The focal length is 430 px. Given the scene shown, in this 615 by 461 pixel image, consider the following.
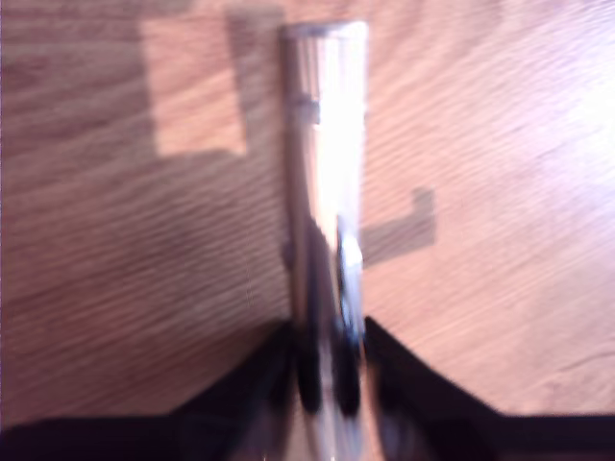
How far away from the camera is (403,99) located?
0.466 feet

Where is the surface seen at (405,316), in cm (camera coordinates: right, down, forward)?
(3.2, 2.9, 16.0)

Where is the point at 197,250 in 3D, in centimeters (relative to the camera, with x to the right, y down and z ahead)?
(-3.5, 0.3, 12.5)

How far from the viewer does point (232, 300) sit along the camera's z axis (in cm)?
13.3

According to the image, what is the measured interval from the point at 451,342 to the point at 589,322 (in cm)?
8.1

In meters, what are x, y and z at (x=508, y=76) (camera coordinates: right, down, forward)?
(0.069, -0.059, 0.157)

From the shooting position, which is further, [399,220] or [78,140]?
[399,220]

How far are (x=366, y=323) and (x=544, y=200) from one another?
100 mm

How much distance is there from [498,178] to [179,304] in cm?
12.2

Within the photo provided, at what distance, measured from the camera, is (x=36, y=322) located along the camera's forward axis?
0.371 feet

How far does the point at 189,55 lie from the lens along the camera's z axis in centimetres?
11.5

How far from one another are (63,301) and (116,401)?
33 millimetres

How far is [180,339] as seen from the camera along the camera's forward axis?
129mm

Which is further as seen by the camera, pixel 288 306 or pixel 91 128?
pixel 288 306

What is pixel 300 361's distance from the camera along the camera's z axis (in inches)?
5.44

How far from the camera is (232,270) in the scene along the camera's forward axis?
5.15 inches

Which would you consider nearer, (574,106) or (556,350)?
(574,106)

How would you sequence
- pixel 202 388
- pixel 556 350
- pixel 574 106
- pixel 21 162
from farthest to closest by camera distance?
pixel 556 350 > pixel 574 106 > pixel 202 388 > pixel 21 162

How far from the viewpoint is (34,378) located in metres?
0.12

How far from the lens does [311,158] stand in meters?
0.13

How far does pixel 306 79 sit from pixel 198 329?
81 mm

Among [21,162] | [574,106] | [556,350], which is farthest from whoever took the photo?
[556,350]
